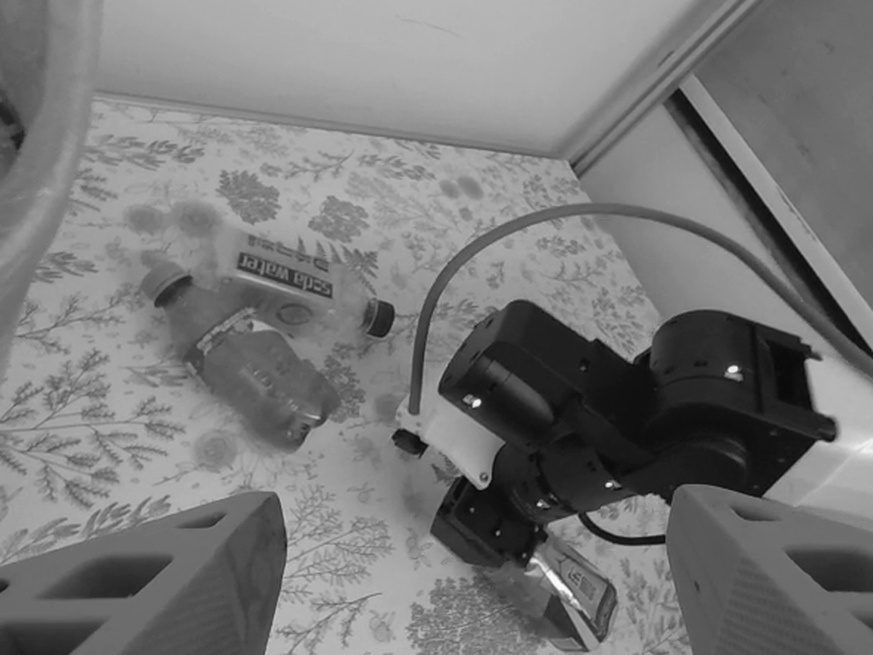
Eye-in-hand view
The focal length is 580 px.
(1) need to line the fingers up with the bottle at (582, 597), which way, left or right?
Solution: right
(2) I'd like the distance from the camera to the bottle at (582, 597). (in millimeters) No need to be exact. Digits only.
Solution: 430
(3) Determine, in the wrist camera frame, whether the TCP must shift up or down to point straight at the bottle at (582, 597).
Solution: down
